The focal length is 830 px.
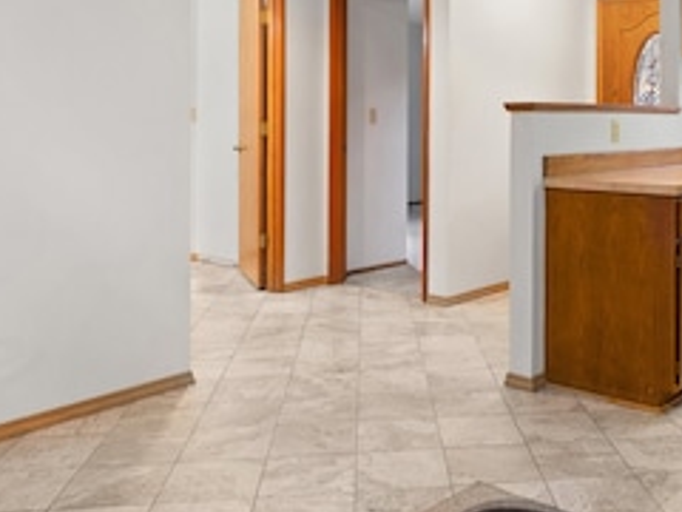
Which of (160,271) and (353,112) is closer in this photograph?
(160,271)

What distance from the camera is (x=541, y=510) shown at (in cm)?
249

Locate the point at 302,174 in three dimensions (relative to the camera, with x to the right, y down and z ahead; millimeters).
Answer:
(-224, -555, 5595)

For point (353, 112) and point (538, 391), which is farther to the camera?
point (353, 112)

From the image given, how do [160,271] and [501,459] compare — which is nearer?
[501,459]

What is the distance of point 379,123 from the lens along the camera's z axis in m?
6.15

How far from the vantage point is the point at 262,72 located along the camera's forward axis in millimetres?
5444

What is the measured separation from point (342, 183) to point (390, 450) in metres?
2.94

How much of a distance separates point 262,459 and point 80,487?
1.83 ft

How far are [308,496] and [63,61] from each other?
186 centimetres

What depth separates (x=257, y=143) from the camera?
5.57 m

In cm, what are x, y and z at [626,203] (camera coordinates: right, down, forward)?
(115, -21, 319)

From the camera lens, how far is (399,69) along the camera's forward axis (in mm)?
6309

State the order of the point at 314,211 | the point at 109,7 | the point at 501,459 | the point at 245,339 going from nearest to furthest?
1. the point at 501,459
2. the point at 109,7
3. the point at 245,339
4. the point at 314,211

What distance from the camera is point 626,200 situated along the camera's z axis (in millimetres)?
3195

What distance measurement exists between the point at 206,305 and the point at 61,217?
2.00 m

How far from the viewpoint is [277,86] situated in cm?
541

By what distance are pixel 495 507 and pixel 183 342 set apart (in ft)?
5.87

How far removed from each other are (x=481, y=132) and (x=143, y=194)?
2362 mm

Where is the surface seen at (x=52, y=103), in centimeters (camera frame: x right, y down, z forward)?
(-106, -59, 333)

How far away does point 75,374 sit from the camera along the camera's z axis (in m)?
3.55

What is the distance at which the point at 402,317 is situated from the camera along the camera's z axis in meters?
4.90

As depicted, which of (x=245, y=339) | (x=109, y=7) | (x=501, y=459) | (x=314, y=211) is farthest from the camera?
(x=314, y=211)
